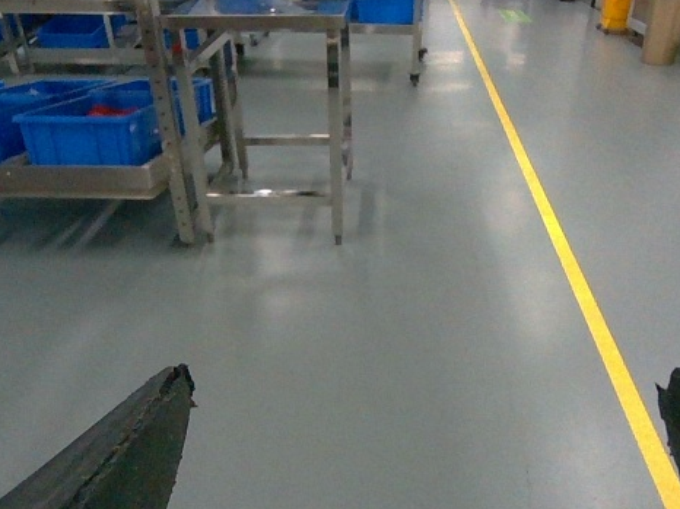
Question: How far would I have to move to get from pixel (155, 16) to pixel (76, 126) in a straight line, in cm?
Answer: 40.4 cm

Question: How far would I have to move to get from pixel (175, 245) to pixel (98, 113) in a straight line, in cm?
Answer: 56.7 cm

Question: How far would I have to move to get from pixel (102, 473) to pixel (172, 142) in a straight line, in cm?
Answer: 194.0 cm

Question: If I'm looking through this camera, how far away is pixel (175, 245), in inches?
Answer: 84.1 in

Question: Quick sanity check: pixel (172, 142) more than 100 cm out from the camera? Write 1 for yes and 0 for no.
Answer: 1

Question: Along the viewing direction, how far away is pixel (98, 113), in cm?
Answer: 217.3 cm

